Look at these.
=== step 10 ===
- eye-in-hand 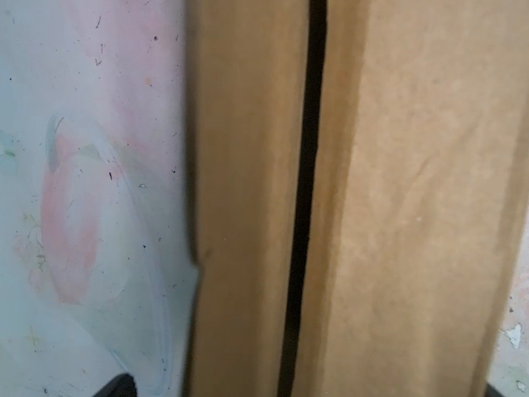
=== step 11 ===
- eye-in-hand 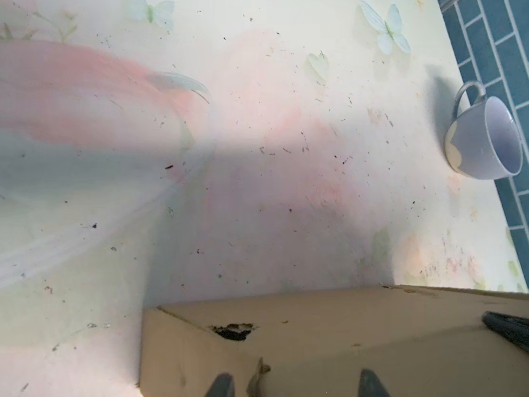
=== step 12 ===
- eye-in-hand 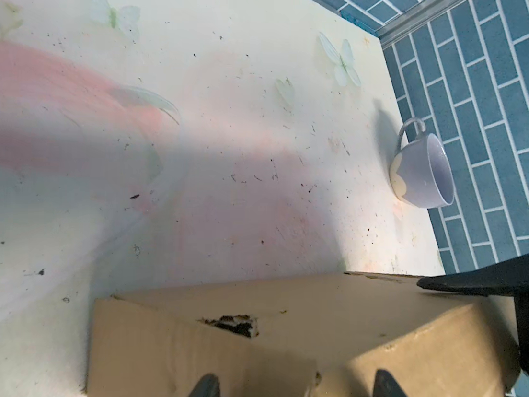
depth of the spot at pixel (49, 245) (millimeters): 198
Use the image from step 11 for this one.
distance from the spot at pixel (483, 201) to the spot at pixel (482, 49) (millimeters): 308
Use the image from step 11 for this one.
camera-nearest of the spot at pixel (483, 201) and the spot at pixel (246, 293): spot at pixel (246, 293)
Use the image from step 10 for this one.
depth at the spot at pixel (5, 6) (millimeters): 335
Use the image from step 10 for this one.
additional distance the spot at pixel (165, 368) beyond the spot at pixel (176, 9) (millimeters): 60
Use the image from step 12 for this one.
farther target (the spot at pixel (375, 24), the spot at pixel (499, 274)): spot at pixel (375, 24)
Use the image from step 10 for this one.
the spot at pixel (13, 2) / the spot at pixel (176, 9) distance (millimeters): 181
